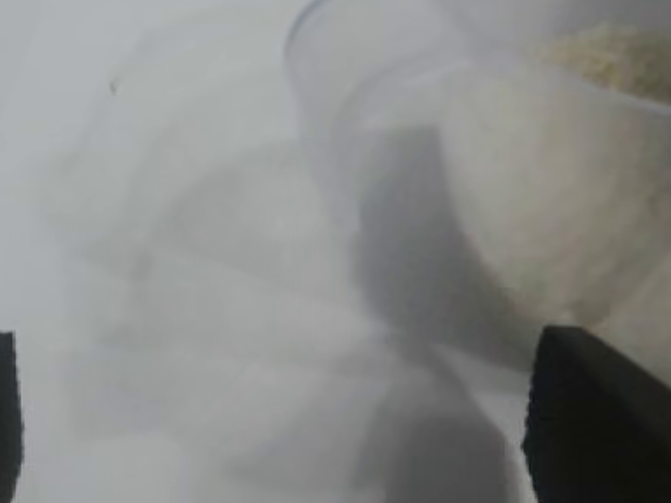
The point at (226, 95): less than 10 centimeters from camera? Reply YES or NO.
NO
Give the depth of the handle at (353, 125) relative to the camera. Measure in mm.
Roughly 196 millimeters.
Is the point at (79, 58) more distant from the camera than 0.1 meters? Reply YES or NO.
YES
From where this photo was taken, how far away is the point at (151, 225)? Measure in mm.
Close to 187 millimeters.
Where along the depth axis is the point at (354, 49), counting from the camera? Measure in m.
I'd say 0.209 meters.
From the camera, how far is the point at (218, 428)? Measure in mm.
The depth is 160 millimeters.
